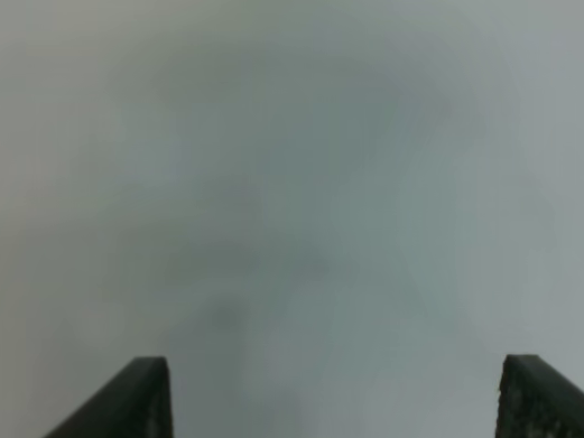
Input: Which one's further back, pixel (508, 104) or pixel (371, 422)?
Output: pixel (508, 104)
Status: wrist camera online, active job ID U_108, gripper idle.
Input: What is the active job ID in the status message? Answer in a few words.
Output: U_108
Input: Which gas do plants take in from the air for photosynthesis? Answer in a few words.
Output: Carbon dioxide
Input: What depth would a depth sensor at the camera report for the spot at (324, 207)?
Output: about 31.5 cm
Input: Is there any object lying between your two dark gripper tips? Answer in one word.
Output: No
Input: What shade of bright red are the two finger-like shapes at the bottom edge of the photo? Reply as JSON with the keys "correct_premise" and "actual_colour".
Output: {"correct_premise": false, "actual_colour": "black"}
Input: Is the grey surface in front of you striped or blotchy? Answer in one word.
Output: Blotchy
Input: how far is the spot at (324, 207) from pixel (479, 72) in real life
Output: about 10.8 cm
